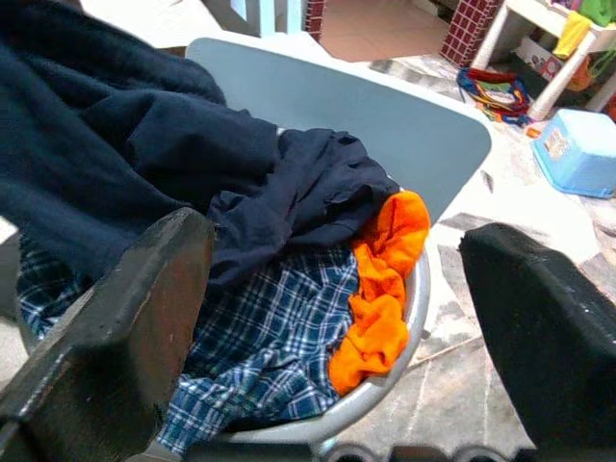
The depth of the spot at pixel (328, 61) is 0.45 meters.
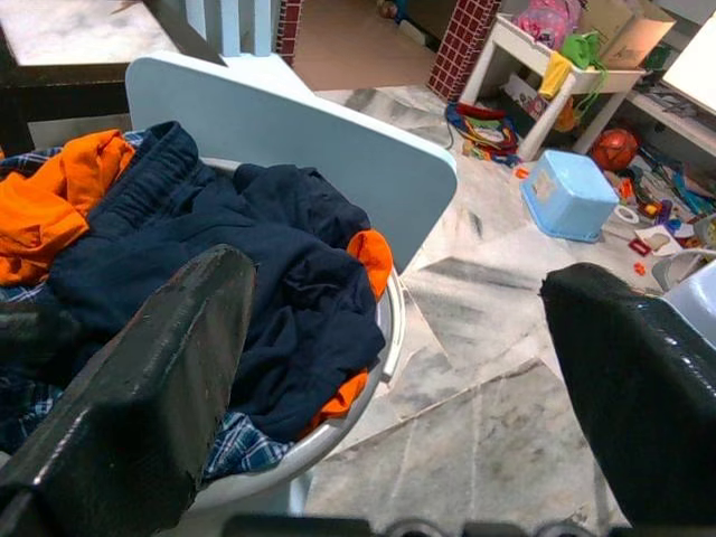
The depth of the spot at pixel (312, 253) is 0.38 meters.
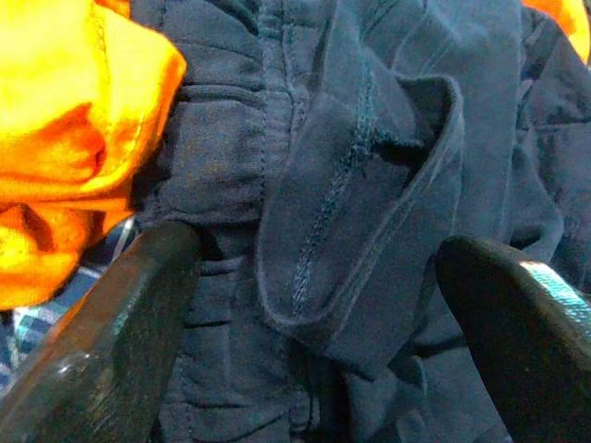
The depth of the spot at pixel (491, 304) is 0.08 meters.
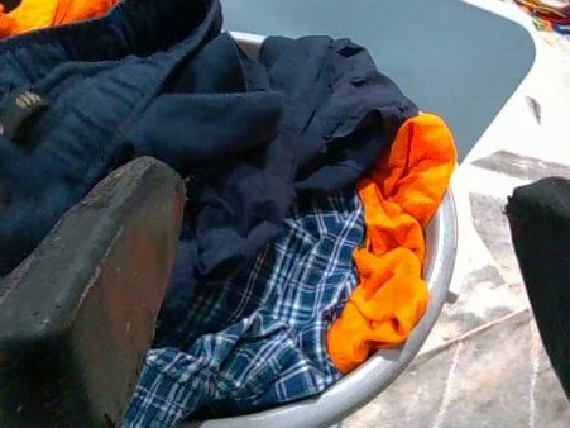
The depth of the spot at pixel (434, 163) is 0.36 meters.
